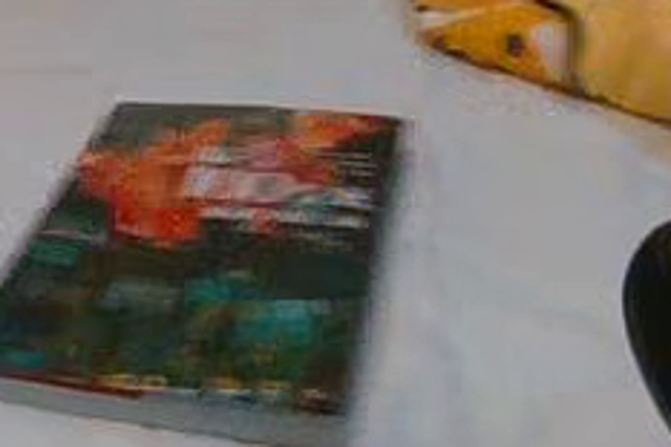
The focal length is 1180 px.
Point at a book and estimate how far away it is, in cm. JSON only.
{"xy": [191, 266], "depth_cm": 44.6}
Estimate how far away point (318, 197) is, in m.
0.483
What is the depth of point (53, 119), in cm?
58.0
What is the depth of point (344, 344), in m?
0.401
